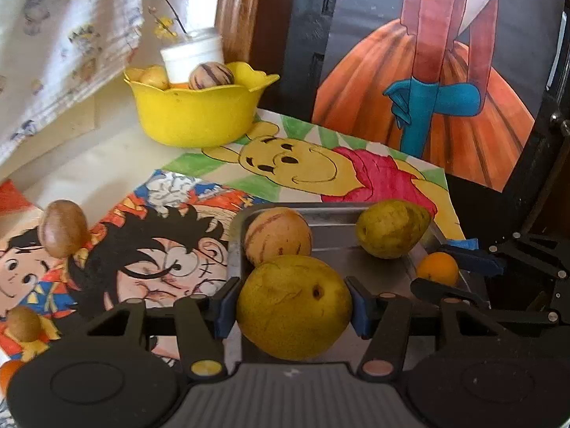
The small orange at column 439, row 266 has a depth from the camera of 20.2 cm.
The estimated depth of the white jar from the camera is 29.6 cm.
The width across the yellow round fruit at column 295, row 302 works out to 4.6 cm.
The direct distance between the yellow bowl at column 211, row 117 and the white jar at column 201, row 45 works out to 9.1 cm.
